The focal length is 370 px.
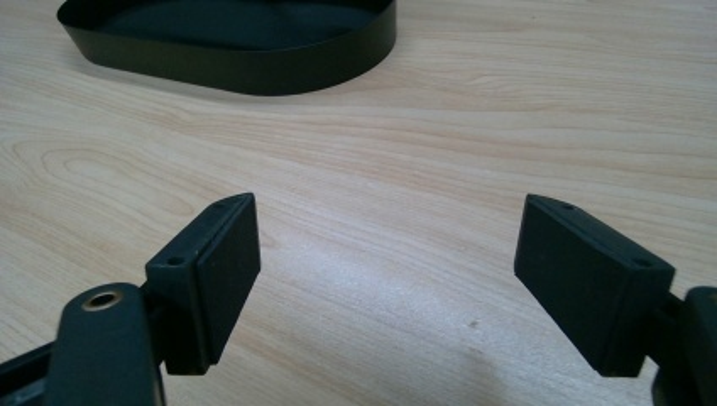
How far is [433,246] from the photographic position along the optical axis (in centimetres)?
15.0

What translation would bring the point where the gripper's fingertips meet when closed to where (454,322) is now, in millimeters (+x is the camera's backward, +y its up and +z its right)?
(-16, -33, 25)

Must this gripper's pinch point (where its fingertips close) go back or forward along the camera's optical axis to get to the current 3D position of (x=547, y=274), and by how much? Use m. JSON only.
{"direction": "back", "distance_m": 0.025}

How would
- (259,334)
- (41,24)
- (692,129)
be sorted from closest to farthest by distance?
1. (259,334)
2. (692,129)
3. (41,24)

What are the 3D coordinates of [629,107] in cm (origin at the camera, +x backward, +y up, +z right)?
(-19.6, 5.2, 14.7)

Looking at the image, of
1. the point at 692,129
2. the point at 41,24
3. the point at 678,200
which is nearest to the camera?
the point at 678,200

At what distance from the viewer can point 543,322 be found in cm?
12.4

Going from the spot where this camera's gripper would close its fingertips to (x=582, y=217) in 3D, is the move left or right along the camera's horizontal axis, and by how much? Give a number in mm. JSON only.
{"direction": "right", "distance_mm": 42}

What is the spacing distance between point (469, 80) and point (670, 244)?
0.14m

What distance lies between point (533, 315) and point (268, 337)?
9.4cm

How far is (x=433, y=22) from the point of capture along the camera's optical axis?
11.33 inches

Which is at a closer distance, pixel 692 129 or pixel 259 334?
pixel 259 334

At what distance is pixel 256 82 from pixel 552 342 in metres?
0.21

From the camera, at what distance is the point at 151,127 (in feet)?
0.75

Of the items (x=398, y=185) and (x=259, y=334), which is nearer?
(x=259, y=334)

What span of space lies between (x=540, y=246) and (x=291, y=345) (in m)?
0.09

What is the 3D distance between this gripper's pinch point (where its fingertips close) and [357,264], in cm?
4.0

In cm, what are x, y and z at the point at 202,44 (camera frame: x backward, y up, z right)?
(-30.0, 13.1, -12.7)

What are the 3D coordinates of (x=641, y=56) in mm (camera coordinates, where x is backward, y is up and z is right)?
(-228, 92, 178)

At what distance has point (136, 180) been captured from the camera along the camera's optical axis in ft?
0.65

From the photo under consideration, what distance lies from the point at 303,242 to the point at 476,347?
0.08 metres

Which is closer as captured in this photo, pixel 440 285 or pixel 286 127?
pixel 440 285

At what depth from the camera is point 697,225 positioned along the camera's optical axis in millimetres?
144

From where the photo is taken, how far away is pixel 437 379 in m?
0.12

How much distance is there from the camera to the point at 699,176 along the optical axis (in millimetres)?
160

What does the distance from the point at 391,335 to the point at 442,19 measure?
0.26m

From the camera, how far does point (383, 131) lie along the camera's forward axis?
0.20 meters
